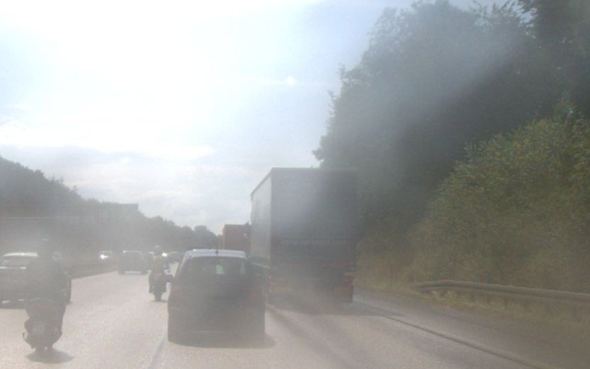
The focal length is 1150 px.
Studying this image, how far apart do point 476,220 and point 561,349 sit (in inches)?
1108

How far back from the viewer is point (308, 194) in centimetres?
3404

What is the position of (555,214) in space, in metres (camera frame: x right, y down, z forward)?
(8.20, 0.93, 37.03)

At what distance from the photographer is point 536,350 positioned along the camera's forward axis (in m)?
19.6

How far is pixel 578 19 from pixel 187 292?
21907 mm

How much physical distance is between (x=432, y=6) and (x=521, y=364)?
65.1 meters

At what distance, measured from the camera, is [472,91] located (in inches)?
2753

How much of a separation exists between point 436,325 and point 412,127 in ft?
145

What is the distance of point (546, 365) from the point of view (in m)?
16.7

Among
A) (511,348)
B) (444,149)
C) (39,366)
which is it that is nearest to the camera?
(39,366)

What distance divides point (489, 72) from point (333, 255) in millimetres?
37951

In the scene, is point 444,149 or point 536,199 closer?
point 536,199

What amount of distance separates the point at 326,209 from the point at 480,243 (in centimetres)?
1368

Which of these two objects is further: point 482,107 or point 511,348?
point 482,107

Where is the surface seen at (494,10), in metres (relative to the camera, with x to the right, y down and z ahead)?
(12.66, -10.56, 75.32)

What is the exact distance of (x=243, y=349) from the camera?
18.6 meters

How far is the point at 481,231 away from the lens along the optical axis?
143 feet

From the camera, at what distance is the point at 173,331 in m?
19.7

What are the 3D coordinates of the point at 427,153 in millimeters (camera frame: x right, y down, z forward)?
(7999, -1737, 70845)

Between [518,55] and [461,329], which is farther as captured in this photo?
[518,55]

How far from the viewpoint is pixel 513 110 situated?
68.3m

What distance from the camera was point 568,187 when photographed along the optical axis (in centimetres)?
3989

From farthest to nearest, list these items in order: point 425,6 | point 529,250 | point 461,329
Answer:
1. point 425,6
2. point 529,250
3. point 461,329
